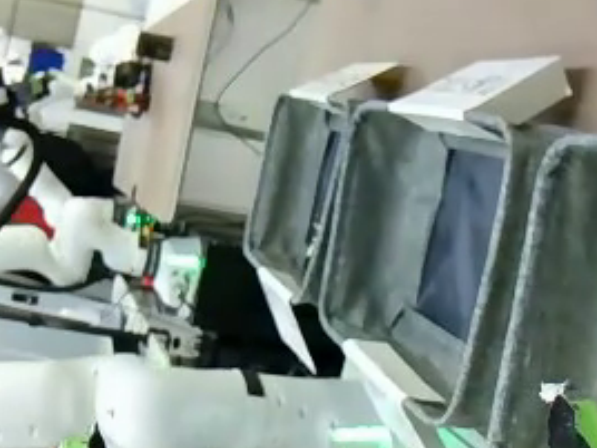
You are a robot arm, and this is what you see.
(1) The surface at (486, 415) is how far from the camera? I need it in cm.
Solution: Estimated at 52.6 cm.
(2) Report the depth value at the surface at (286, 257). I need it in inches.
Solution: Maybe 40.3 in.
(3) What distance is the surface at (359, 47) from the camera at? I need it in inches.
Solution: Around 40.4 in.
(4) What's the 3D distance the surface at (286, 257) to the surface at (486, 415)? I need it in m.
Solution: My estimate is 0.526 m.
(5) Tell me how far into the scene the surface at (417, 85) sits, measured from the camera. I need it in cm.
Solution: Roughly 85.9 cm.
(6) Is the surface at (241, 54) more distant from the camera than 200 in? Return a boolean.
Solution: False
